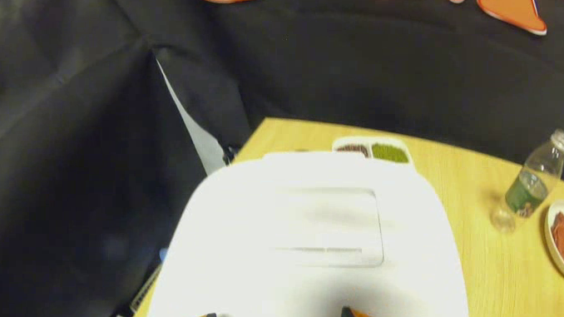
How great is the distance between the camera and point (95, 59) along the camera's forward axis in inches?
22.81

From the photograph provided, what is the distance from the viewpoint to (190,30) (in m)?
0.740

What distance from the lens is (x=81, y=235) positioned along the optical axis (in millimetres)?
604

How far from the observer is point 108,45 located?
610 millimetres

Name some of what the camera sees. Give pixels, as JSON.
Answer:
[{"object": "white rice cooker", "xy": [317, 247]}]

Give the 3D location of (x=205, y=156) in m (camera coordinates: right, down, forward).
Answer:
(-0.350, -0.018, 1.189)

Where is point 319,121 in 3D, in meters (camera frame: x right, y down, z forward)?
(0.104, -0.124, 0.751)

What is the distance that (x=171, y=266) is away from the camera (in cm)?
20.0

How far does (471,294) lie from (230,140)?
0.985 meters

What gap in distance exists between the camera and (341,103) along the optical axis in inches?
26.29

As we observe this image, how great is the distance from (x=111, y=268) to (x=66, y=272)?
0.219 m

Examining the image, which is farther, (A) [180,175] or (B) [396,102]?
(A) [180,175]

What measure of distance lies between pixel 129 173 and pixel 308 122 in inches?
23.76

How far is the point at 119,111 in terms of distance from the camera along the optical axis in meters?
0.705

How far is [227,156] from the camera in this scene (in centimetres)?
113.9

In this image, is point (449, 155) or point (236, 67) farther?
point (236, 67)

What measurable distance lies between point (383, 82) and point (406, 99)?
66mm

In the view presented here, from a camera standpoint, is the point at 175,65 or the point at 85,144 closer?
the point at 85,144
